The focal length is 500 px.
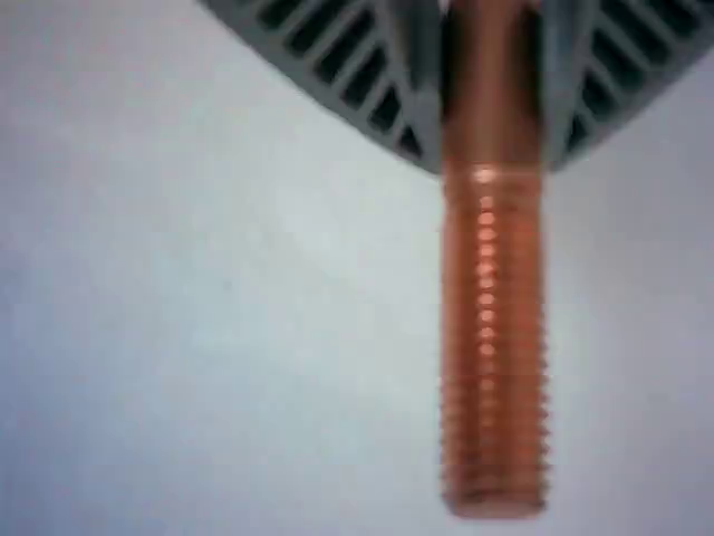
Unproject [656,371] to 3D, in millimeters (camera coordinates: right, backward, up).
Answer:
(102, -172, -35)

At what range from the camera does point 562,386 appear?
0.596 ft

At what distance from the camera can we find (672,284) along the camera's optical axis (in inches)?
6.27

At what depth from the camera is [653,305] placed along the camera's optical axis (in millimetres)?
163

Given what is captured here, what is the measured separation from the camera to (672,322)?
0.164 meters

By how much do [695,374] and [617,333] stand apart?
0.031m

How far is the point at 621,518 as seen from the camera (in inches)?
7.86

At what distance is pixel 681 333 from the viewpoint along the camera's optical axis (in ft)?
0.542

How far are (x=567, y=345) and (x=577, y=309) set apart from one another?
14 millimetres

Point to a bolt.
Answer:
[491,334]

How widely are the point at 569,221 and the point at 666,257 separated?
32mm

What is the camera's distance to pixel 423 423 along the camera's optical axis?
0.198 meters

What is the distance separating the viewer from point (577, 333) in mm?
172

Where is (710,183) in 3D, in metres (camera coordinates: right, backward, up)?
(0.102, -0.146, 0.024)
